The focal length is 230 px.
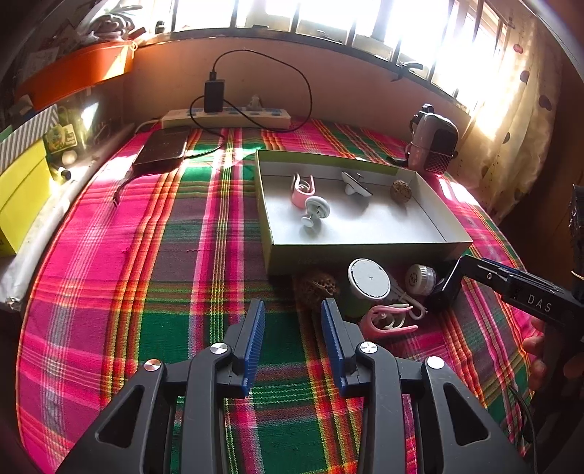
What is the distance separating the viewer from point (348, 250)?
0.16 m

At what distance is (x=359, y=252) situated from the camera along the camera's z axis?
0.17 metres

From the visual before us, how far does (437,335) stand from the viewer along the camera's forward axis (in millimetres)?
157

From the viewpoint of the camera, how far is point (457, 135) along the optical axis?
12.76 inches

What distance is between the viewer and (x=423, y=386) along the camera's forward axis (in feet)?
0.19

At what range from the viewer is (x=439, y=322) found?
16.6cm

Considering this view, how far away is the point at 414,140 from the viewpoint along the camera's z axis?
0.34 meters

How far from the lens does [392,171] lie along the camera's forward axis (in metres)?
0.29

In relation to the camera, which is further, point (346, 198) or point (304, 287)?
point (346, 198)

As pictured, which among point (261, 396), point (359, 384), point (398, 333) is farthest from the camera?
point (398, 333)

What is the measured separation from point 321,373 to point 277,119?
1.369ft

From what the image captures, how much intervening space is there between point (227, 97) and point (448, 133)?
478 millimetres

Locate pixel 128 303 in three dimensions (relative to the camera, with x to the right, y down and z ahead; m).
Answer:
(-0.121, 0.041, 0.131)

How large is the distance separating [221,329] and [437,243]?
0.20 meters

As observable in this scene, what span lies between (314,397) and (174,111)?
0.52 m

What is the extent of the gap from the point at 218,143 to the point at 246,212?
0.600 feet

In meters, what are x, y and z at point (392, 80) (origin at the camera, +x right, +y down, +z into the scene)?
(0.267, -0.445, 0.428)

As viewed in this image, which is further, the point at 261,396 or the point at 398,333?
the point at 398,333

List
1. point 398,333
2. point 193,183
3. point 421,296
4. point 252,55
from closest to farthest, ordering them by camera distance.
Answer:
point 398,333 → point 421,296 → point 193,183 → point 252,55

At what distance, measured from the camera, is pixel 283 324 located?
148 millimetres

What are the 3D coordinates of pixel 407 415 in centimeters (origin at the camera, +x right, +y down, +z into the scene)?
(8.1, 11.8, 10.9)

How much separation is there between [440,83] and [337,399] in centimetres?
83.6

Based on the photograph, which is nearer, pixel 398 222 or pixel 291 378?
pixel 291 378
